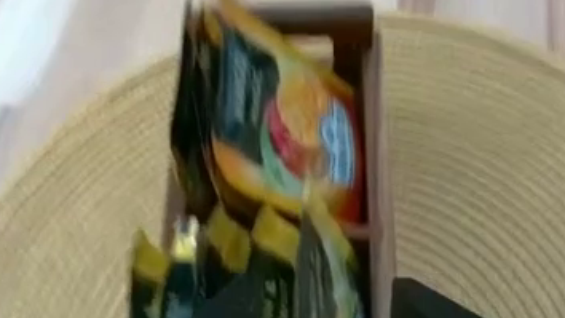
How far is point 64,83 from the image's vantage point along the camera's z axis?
272mm

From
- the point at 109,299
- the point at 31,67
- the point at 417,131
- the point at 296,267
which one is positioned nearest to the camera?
the point at 296,267

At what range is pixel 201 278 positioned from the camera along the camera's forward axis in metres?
0.139

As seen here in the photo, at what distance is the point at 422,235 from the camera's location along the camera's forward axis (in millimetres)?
217

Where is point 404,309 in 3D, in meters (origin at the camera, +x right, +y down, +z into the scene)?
(0.023, 0.028, 0.093)

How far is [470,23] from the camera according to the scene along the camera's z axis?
264mm

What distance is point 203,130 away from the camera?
0.152 m

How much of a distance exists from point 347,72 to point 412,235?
0.242ft

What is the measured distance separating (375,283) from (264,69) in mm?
78

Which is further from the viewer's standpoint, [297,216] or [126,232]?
[126,232]

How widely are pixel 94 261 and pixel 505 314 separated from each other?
174 millimetres

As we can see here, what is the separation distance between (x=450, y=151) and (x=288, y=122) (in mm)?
96

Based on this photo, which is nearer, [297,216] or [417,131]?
[297,216]

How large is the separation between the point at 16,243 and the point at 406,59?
0.661ft

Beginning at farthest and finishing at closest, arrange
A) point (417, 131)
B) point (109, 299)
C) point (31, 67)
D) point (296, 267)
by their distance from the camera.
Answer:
point (31, 67) > point (417, 131) > point (109, 299) > point (296, 267)

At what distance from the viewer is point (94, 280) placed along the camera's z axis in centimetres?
22.1

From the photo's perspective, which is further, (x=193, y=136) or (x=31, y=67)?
(x=31, y=67)

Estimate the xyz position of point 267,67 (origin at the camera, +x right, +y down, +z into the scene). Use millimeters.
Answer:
(-5, -29, 173)

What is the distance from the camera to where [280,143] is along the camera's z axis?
0.166 metres

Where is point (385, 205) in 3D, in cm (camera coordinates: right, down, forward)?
(3.5, 1.6, 17.6)

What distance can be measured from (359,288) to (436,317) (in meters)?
0.079

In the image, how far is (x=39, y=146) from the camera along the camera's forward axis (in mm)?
255

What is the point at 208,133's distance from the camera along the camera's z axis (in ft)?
0.493
